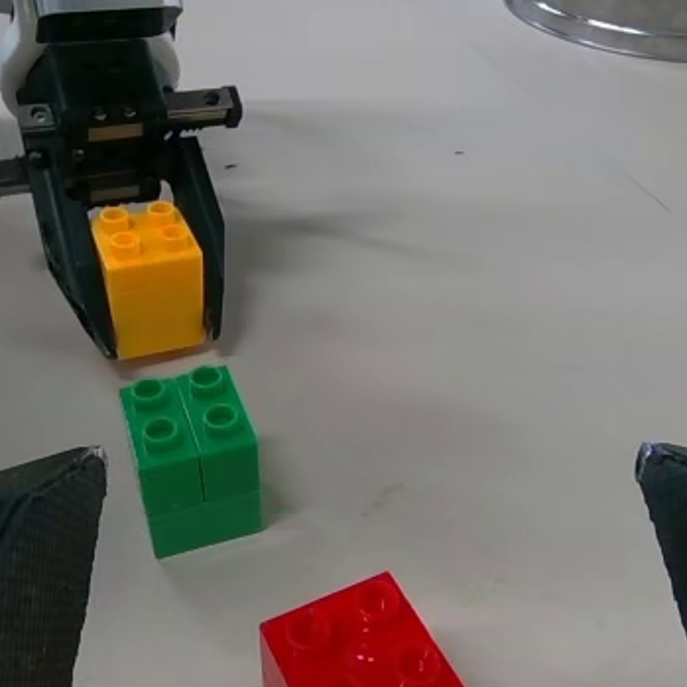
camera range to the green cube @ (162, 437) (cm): 18.8
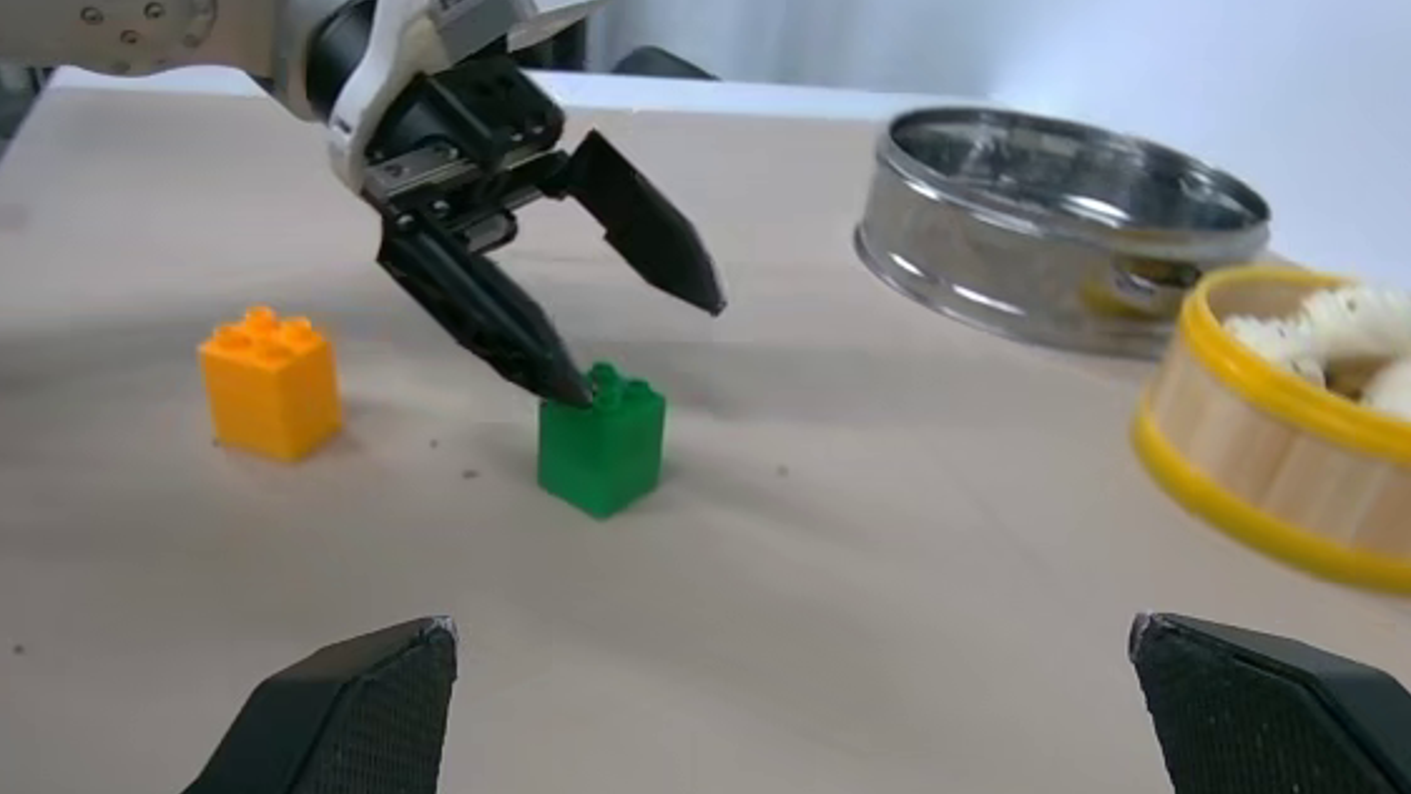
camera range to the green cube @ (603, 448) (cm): 32.0
